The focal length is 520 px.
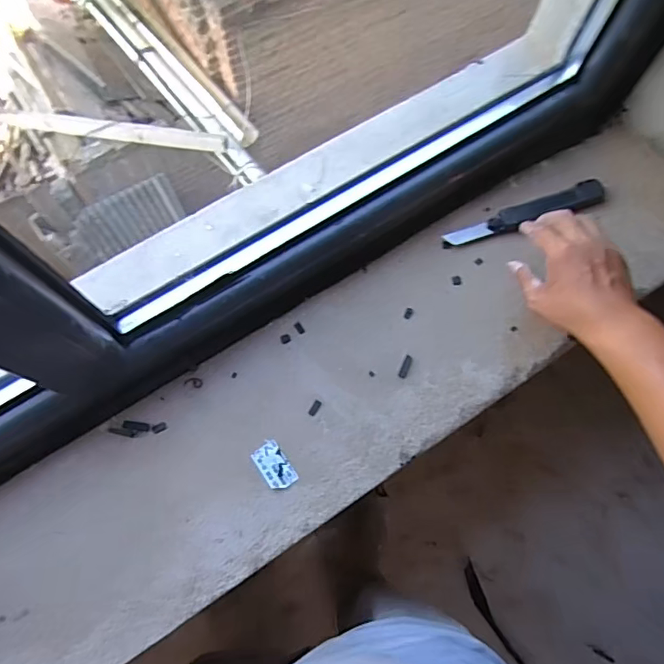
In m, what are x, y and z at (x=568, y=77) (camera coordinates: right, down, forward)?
(0.278, -0.299, 0.610)

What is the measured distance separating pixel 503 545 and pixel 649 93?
112.0 centimetres

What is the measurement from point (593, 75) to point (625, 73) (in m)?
0.055

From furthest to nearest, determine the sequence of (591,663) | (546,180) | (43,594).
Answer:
(591,663) > (546,180) > (43,594)

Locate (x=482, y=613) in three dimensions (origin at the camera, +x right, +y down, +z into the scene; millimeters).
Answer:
(373, 697, 1286)

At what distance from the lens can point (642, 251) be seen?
620mm

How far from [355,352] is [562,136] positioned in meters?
0.386

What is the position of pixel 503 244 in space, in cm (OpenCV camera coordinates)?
(20.8, -10.6, 62.9)

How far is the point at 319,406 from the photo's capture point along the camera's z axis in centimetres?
57.1

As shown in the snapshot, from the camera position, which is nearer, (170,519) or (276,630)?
(170,519)

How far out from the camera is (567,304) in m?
0.488

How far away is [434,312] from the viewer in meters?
0.607

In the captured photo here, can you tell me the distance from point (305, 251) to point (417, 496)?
951 mm

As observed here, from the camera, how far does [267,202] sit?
2.100ft

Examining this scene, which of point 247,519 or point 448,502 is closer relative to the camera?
point 247,519

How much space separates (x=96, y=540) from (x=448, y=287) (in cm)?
47.0

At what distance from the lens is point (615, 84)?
0.622 meters

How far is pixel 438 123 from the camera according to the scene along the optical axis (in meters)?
0.663

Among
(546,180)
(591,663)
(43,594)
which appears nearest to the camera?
(43,594)

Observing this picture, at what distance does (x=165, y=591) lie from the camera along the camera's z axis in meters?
0.514

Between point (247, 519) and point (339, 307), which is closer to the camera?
point (247, 519)

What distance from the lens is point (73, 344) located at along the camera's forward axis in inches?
17.12

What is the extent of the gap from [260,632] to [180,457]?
952 millimetres
